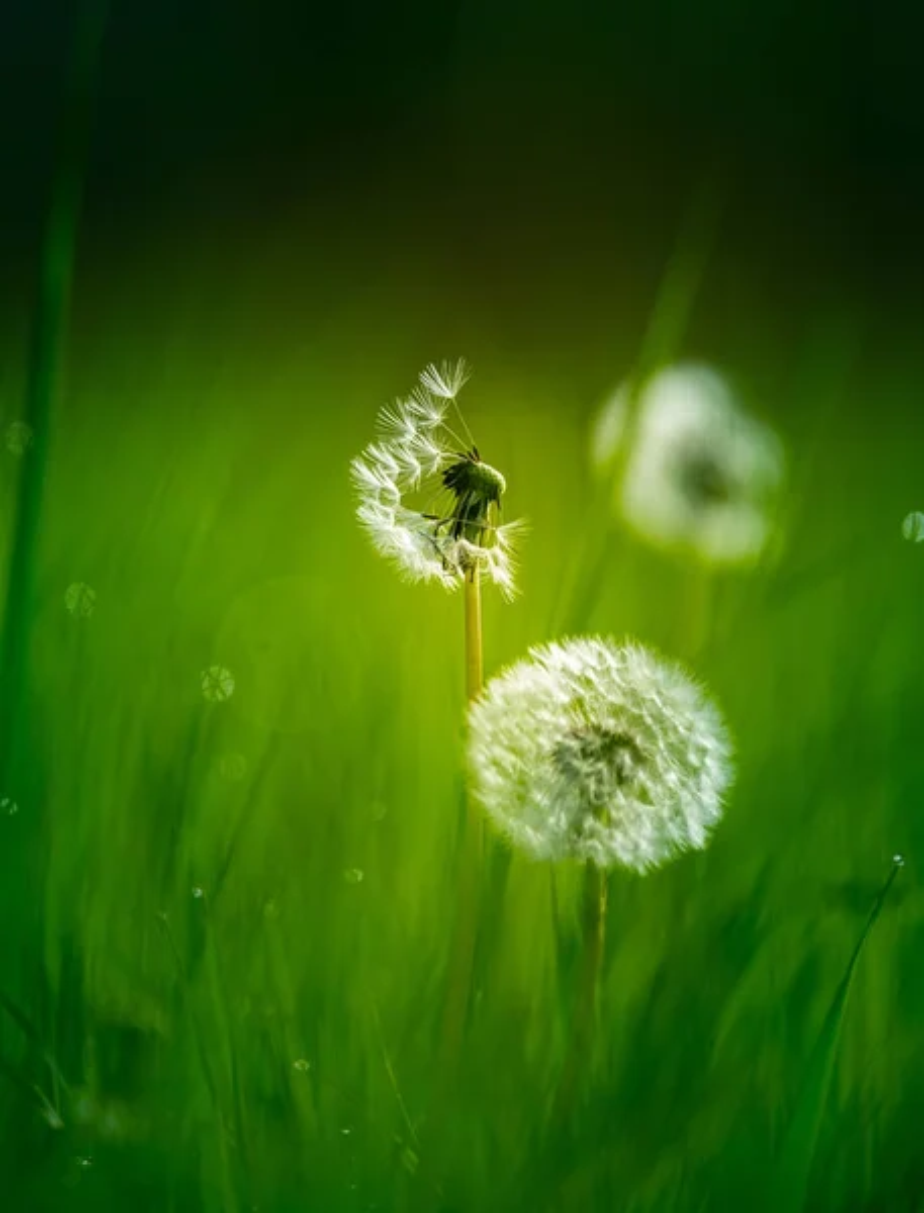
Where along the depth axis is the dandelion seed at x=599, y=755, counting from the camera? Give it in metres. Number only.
0.30
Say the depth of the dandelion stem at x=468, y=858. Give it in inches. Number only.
12
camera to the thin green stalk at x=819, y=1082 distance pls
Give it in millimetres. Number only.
272
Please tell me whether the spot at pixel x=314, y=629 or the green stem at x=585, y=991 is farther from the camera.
spot at pixel x=314, y=629
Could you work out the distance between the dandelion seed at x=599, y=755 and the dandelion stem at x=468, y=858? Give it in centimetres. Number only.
3
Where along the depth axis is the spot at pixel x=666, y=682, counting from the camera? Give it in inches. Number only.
12
